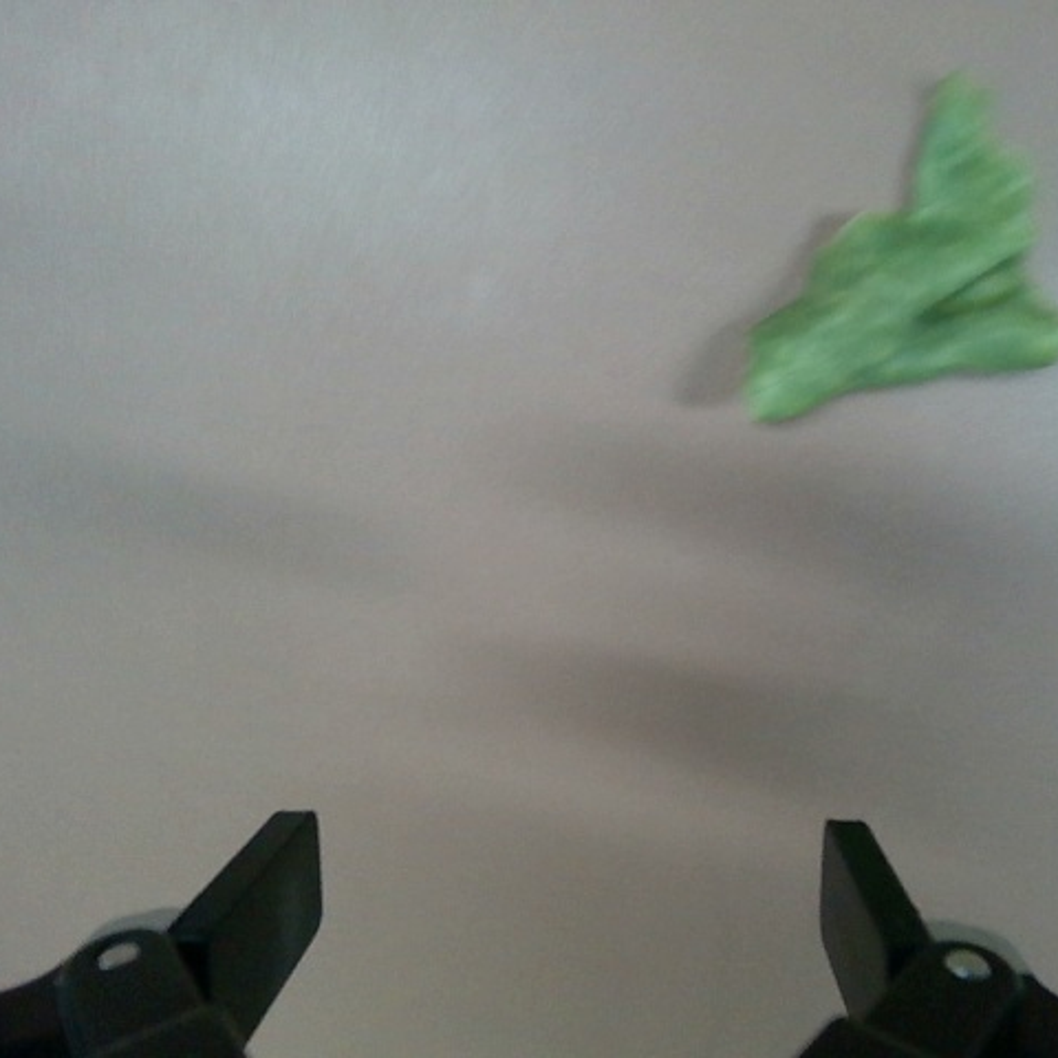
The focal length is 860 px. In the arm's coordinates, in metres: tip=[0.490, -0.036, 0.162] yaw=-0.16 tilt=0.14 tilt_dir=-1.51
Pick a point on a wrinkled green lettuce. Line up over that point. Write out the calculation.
Wrinkled green lettuce: pixel (920, 292)
Going straight down, the gripper lands at: (585, 602)
Offset right in the image ≈ 0.115 m
Offset up in the image ≈ 0.112 m
Image right, in the arm's axes = (cos(yaw), sin(yaw)) = (cos(-0.16), sin(-0.16)) = (0.987, -0.159)
Image up, in the arm's axes = (-sin(yaw), cos(yaw)) = (0.159, 0.987)
Move = offset right × image right + offset up × image up = 0.115 × (0.987, -0.159) + 0.112 × (0.159, 0.987) = (0.131, 0.092) m
Target = tip + move = (0.490, -0.036) + (0.131, 0.092) = (0.621, 0.056) m
Length of the move = √(0.131² + 0.092²) = 0.160 m
Lined up already (within 0.02 m)? 0.160 ≥ 0.02, so no
